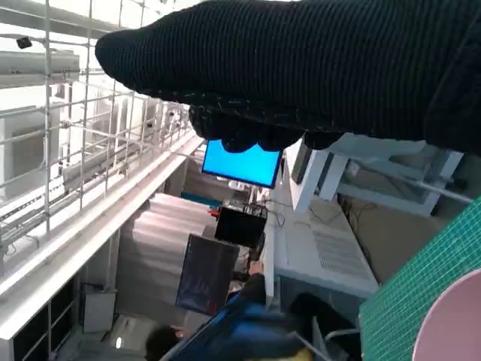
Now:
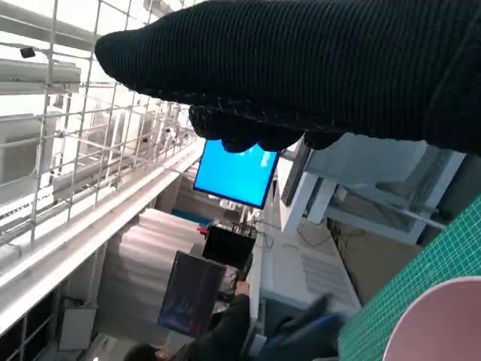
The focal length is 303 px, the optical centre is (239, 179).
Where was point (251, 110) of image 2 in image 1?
on the gripper
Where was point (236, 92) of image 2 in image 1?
on the gripper
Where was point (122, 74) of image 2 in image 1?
on the gripper
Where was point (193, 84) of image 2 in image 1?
on the gripper
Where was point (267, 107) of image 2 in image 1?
on the gripper
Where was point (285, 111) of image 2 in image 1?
on the gripper
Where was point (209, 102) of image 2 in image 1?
on the gripper
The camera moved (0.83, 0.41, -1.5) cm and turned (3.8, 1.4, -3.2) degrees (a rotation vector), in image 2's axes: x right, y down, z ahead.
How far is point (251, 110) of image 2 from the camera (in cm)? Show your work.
In image 1: it moves with the camera, so can't triangulate
Depth by eye ≈ 7.2 cm
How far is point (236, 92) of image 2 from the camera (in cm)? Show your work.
In image 1: it moves with the camera, so can't triangulate
Depth by eye ≈ 7.0 cm
